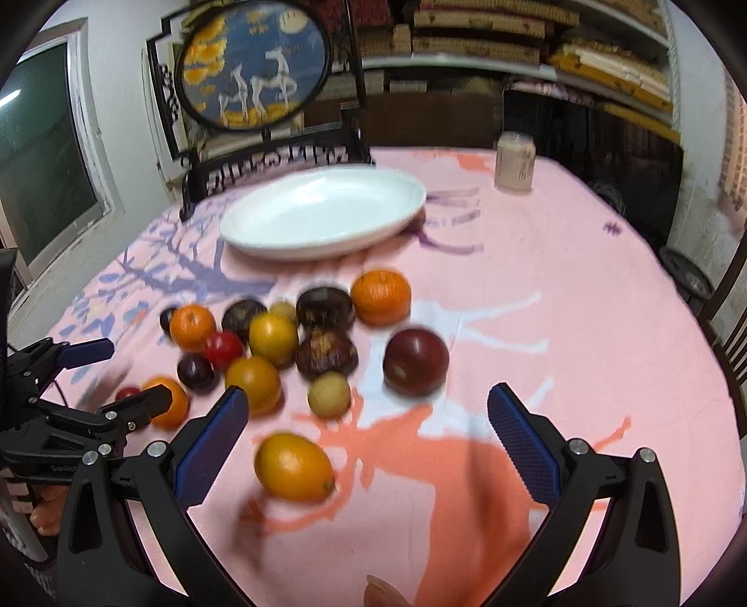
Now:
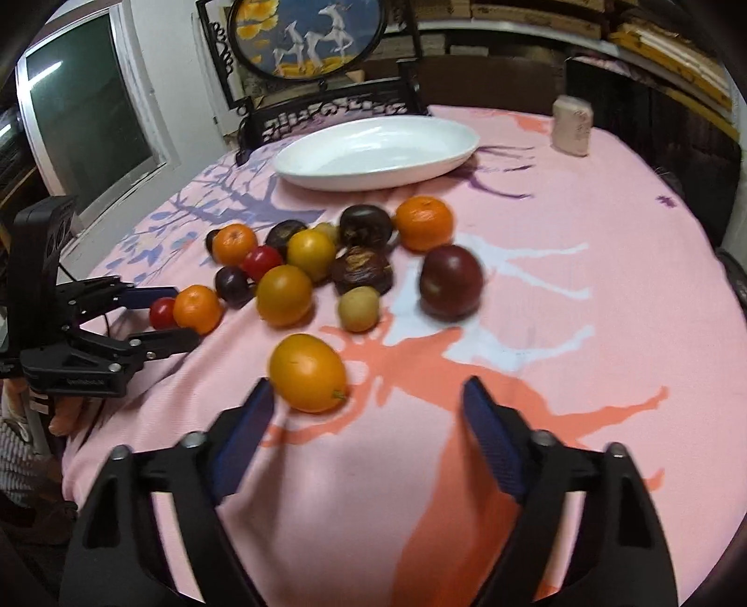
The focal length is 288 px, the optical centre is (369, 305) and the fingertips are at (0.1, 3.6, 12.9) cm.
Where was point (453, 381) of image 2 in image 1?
[430, 456]
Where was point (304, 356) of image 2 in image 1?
[288, 458]
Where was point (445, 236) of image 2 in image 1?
[404, 311]
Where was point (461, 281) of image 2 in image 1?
[426, 365]
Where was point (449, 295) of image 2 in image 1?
[416, 377]
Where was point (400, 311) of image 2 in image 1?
[368, 392]
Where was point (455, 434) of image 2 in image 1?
[442, 503]
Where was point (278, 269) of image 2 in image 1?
[243, 360]
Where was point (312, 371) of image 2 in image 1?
[300, 471]
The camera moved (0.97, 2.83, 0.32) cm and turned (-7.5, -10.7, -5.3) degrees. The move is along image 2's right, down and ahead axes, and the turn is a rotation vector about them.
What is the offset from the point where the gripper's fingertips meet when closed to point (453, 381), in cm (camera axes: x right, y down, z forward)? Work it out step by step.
Same point in image 1: (430, 456)
Lens distortion: too large to triangulate
Depth by eye: about 13.5 cm
Right of the camera: about 4.1 cm
Down from the camera: about 3.8 cm
From the fingertips = (right, down, depth) - fingertips = (4.1, 3.8, 13.5) - (0.1, 3.6, 12.9) = (4.0, 0.2, 0.6) cm
Would the fingertips close on that exact spot? maybe
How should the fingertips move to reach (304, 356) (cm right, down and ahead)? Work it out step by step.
Same point in image 1: (288, 458)
Lens distortion: too large to triangulate
Depth by eye: about 12.5 cm
Right of the camera = (x - centre x) * depth / focal length = (304 - 369) * 12.5 / 288 = -2.8 cm
Down from the camera = (y - centre y) * depth / focal length = (356 - 305) * 12.5 / 288 = 2.2 cm
From the fingertips = (right, down, depth) - fingertips = (-2.8, 2.2, 12.5) - (0.1, 3.6, 12.9) = (-2.9, -1.4, -0.4) cm
Would the fingertips close on that exact spot? maybe
